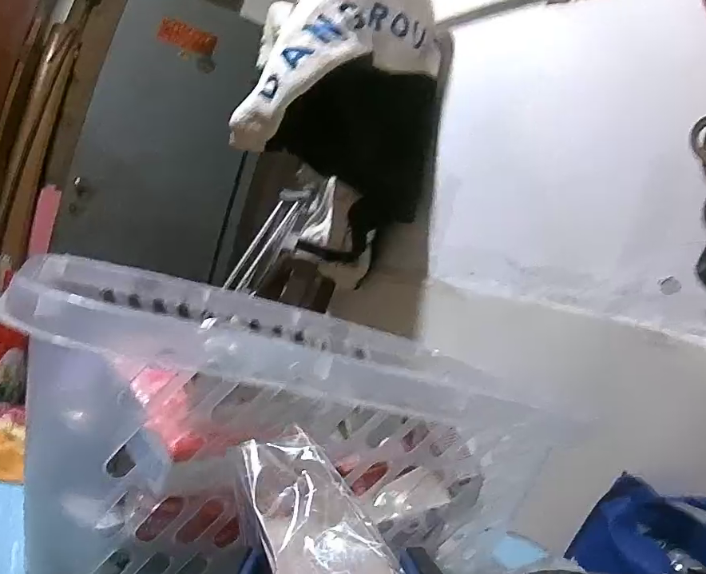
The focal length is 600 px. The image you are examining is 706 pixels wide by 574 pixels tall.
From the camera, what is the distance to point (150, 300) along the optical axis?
0.358 metres

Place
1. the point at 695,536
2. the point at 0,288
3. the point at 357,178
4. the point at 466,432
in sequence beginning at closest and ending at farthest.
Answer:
the point at 466,432
the point at 695,536
the point at 357,178
the point at 0,288

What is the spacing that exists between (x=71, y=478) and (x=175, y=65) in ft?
8.669

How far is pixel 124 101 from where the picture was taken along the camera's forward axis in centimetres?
241.1

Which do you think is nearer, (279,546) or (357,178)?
(279,546)

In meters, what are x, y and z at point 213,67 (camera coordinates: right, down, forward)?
(-0.617, -1.041, 2.583)

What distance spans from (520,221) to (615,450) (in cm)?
49.2

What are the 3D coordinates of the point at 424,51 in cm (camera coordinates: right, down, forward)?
(18.6, -62.5, 147.0)

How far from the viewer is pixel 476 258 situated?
1220mm

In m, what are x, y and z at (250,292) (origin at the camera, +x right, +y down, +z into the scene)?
(-0.327, 0.013, 1.898)

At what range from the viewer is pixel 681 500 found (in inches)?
26.70

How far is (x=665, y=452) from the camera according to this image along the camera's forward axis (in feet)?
2.446

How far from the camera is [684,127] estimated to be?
85.4cm

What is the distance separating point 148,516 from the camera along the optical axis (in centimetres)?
20.3

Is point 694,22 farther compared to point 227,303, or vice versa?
point 694,22

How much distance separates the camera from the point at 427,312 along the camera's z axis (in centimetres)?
131.0

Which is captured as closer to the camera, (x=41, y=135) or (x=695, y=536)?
(x=695, y=536)

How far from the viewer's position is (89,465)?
7.57 inches

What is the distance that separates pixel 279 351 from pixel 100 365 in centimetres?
6.2

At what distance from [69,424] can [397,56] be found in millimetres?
1387

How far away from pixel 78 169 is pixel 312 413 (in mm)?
2495

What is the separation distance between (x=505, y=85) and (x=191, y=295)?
1.104 m

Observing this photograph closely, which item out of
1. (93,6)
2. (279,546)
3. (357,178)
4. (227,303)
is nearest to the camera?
(279,546)
